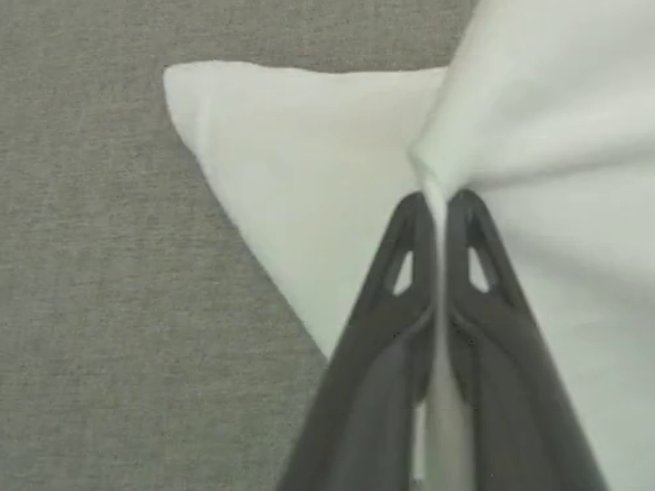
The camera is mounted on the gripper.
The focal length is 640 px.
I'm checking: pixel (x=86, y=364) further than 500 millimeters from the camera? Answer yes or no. no
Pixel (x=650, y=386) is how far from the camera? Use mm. about 144 millimeters
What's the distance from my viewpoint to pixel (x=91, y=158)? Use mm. about 231 millimeters
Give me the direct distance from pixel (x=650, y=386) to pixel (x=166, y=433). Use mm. about 128 millimeters
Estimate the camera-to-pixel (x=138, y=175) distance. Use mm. about 221 millimeters
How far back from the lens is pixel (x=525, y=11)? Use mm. about 131 millimeters
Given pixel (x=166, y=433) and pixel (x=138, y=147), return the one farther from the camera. pixel (x=138, y=147)
